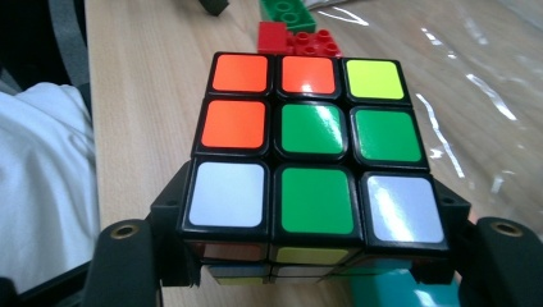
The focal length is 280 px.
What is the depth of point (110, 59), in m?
0.215
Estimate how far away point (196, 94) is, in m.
0.197
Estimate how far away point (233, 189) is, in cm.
6.6
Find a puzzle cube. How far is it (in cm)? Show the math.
Pixel: (307, 145)
Opposite edges: (191, 167), (430, 177)
Size in pixels = √((430 − 191)² + (177 − 167)²) = 239 px
Real size ≈ 5.9 cm
Depth = focal length × real size ÷ size in pixels = 280 × 5.9 ÷ 239 = 6.9 cm
